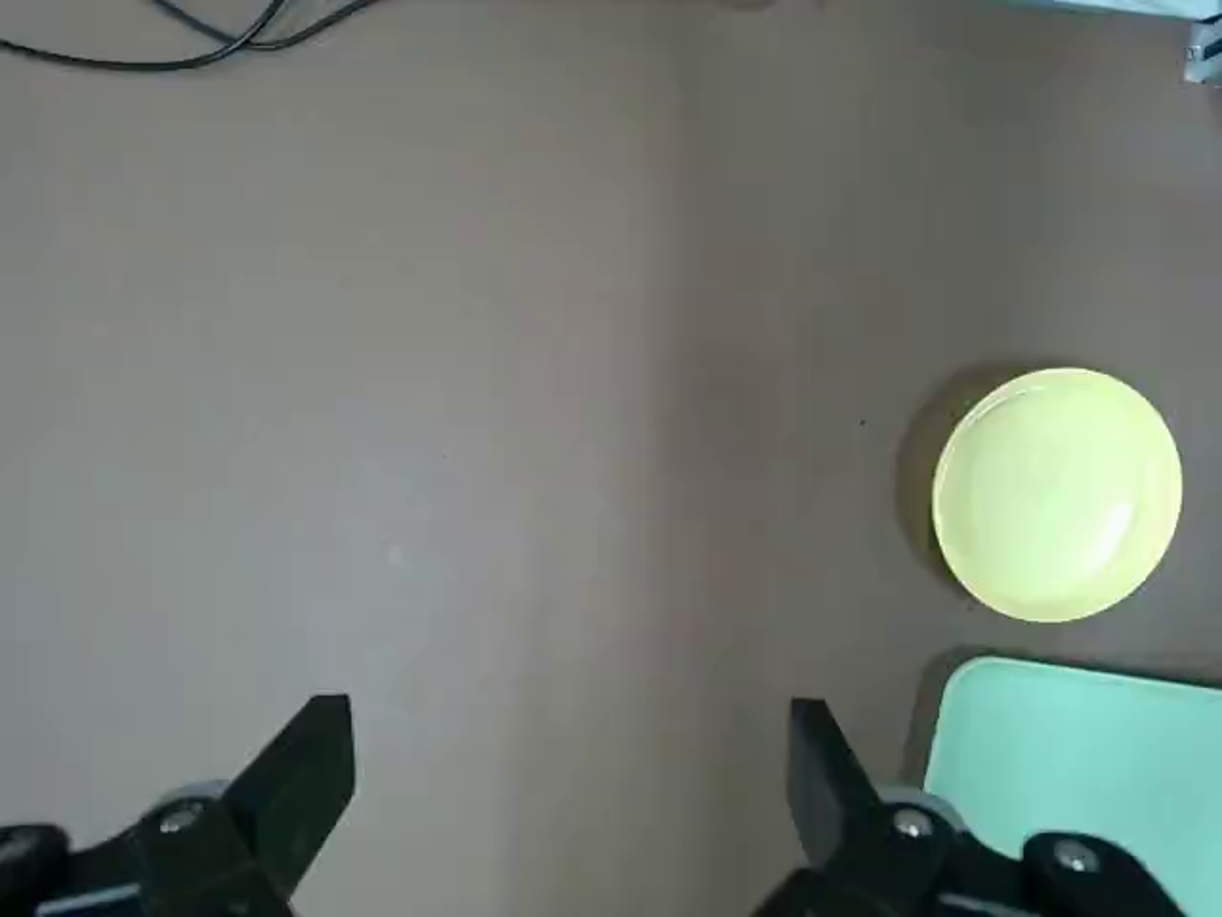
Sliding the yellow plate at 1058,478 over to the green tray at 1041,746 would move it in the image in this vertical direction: down.
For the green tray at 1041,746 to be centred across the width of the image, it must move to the left.
